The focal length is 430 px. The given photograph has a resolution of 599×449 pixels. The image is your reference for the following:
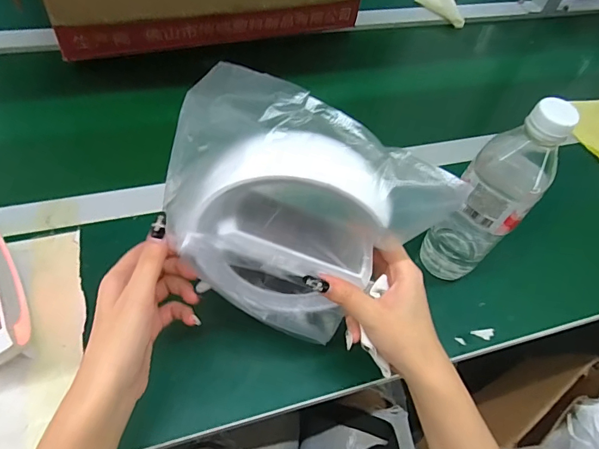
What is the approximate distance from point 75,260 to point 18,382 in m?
0.125

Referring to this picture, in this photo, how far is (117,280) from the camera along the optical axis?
0.323 meters

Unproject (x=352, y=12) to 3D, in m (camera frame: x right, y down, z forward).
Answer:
(0.089, -0.358, 0.731)

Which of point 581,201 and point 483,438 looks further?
point 581,201

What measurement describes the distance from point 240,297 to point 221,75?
17.2cm

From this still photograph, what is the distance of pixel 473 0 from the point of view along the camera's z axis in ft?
2.881

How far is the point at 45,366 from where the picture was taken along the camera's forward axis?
0.398 meters

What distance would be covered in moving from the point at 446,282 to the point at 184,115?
0.347 metres

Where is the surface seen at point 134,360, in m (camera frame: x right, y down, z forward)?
(-0.115, 0.094, 0.302)

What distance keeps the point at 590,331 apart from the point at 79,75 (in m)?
1.433

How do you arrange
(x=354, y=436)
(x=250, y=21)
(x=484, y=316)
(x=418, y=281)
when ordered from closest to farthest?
(x=418, y=281) → (x=484, y=316) → (x=354, y=436) → (x=250, y=21)

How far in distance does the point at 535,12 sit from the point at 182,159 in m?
0.855

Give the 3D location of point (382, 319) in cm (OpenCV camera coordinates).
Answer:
(6.6, 7.6, 34.5)

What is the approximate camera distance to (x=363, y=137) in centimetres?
30.1

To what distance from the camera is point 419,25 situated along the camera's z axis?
2.653 feet

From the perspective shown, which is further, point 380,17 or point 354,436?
point 380,17

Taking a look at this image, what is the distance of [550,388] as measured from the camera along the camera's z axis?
0.898 m

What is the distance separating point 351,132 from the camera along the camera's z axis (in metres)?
0.302

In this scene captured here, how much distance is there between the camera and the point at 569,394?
2.961 feet

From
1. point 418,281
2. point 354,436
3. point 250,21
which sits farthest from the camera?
point 250,21

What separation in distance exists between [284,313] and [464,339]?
0.697 ft

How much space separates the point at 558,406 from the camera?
0.896 meters
